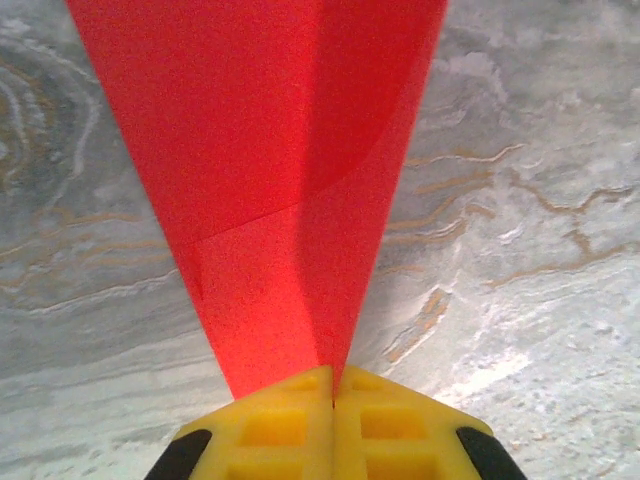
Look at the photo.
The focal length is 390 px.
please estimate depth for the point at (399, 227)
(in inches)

The depth is 4.2in.

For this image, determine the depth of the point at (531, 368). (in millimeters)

Somewhere near 107mm.

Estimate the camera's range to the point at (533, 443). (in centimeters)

Roughly 10.6cm from the viewpoint.

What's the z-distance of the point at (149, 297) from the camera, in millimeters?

99mm.

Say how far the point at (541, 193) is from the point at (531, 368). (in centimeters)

approx 4.9cm

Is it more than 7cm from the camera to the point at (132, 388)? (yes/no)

Yes.

